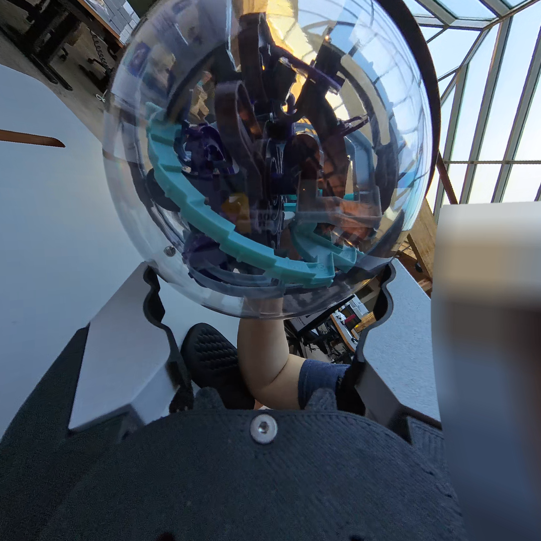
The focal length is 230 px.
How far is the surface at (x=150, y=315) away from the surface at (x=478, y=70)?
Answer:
~7.445 m
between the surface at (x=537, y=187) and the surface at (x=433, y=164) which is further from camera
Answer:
the surface at (x=537, y=187)
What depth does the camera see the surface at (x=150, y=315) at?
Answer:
~0.088 m
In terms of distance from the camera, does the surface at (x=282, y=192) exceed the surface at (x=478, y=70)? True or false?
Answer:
false
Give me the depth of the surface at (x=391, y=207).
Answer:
~0.097 m
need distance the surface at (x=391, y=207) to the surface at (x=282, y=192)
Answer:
~0.047 m
